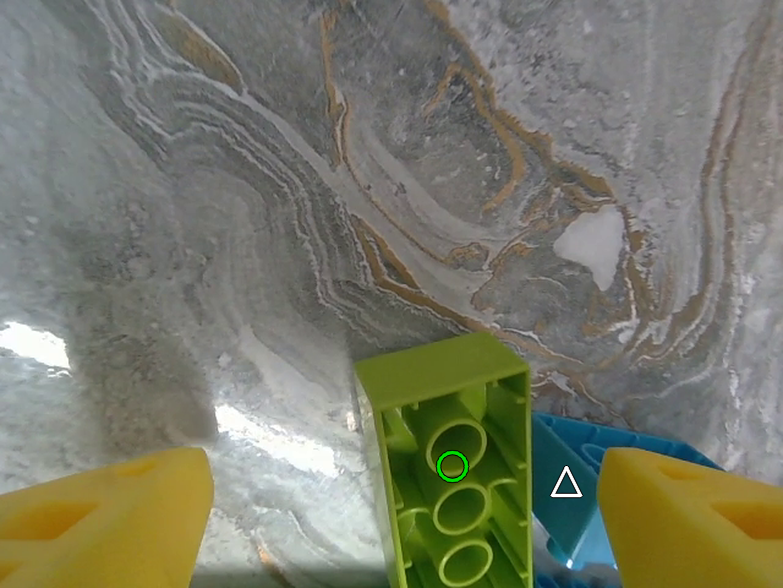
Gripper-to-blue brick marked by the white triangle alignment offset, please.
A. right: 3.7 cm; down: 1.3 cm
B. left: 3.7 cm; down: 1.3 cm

A. right: 3.7 cm; down: 1.3 cm

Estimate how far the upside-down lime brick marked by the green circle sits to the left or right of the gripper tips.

Right: 1.0 cm.

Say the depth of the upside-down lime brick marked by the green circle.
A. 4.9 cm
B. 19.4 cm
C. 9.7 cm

C. 9.7 cm

